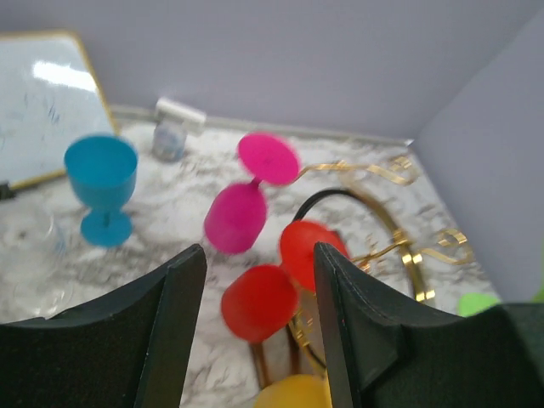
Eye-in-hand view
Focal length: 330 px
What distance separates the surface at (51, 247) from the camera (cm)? Roughly 33.4 cm
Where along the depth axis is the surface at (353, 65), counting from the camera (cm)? Roughly 74.8 cm
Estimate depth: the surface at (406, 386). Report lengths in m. Roughly 0.057 m
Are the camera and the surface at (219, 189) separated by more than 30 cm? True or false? True
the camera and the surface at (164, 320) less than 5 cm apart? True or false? False
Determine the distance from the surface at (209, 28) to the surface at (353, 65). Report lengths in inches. Roughly 13.1 in
